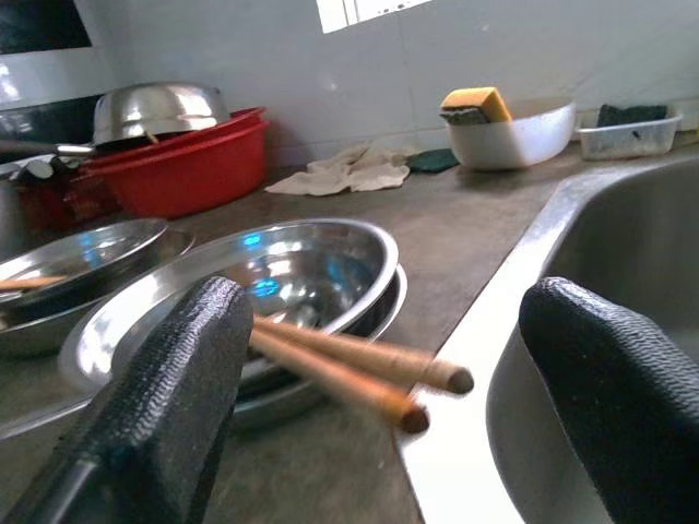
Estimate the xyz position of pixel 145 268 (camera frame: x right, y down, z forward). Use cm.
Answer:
(-15.2, 0.7, 33.9)

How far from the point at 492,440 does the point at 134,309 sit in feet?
0.664

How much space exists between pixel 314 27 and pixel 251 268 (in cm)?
53.1

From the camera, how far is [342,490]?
0.527ft

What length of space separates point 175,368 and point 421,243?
1.003ft

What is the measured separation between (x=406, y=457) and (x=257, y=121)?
596 mm

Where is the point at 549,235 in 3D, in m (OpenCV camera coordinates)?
(0.147, -0.017, 0.318)

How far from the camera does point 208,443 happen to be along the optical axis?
0.072 meters

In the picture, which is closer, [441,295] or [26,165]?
[441,295]

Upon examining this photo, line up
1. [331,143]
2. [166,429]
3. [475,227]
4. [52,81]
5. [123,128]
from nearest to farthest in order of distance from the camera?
1. [166,429]
2. [475,227]
3. [123,128]
4. [331,143]
5. [52,81]

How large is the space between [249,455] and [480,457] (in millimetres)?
93

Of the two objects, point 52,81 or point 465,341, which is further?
point 52,81

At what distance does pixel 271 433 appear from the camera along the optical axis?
0.195m

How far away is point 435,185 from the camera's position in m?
0.501

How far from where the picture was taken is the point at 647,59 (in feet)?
1.481

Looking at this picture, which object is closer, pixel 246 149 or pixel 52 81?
pixel 246 149

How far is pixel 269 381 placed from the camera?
178 millimetres

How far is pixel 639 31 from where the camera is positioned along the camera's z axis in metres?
0.445

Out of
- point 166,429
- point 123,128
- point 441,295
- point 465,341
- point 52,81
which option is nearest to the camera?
point 166,429

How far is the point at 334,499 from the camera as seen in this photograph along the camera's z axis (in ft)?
0.518

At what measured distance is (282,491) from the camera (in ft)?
0.544

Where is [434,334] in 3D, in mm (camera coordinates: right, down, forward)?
(48, 41, 240)
